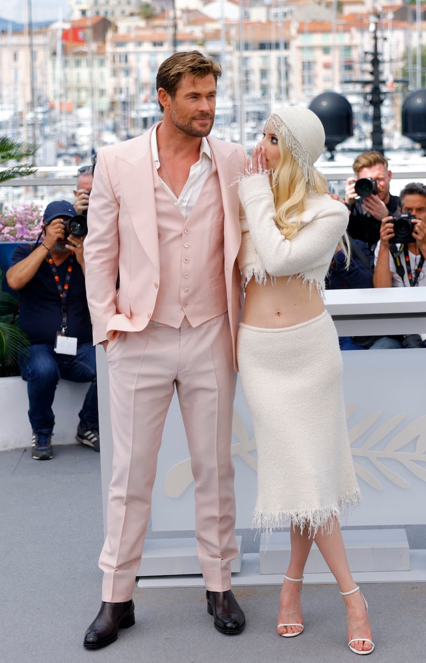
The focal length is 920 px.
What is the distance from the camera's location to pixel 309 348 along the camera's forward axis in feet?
9.34

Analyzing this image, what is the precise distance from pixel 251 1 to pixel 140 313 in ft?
245

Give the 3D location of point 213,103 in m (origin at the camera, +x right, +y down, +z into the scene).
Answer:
(0.00, -0.71, 2.89)

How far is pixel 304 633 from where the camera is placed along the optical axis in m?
3.05

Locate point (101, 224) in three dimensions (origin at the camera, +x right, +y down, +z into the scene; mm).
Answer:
(-355, -341, 2936)

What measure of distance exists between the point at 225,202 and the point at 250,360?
51 centimetres

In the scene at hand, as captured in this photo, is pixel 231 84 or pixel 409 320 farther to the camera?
pixel 231 84

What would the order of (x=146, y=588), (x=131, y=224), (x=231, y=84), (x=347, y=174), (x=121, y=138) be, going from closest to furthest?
(x=131, y=224) → (x=146, y=588) → (x=347, y=174) → (x=121, y=138) → (x=231, y=84)

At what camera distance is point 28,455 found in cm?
521

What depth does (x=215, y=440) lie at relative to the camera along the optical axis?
3027 millimetres

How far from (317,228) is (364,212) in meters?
2.51

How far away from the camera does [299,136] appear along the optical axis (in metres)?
2.79

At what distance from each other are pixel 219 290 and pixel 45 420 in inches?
97.1

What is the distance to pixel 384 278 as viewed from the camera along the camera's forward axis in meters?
4.54

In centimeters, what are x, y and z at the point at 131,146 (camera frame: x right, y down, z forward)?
(-26, -59, 297)

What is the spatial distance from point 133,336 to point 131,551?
712 mm

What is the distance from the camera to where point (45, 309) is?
5250mm

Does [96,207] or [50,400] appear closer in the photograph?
[96,207]

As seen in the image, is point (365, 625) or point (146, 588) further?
point (146, 588)

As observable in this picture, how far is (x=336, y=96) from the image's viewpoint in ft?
56.2

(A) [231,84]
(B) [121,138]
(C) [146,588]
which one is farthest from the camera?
(A) [231,84]

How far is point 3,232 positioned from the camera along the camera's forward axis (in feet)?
22.4

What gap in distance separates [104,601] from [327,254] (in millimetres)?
1349
